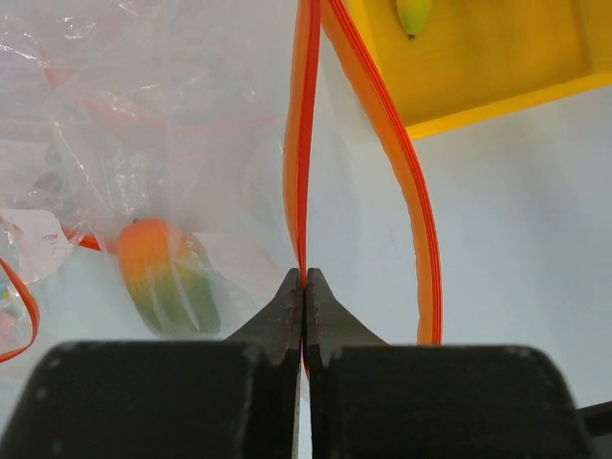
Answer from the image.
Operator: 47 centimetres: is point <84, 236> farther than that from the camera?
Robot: No
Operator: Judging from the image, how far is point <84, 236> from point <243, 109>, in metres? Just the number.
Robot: 0.186
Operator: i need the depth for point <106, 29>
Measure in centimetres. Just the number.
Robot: 33.1
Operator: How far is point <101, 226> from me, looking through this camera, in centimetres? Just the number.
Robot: 34.4
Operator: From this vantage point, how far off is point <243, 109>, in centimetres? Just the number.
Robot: 34.9
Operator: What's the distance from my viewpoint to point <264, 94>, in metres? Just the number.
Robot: 0.349
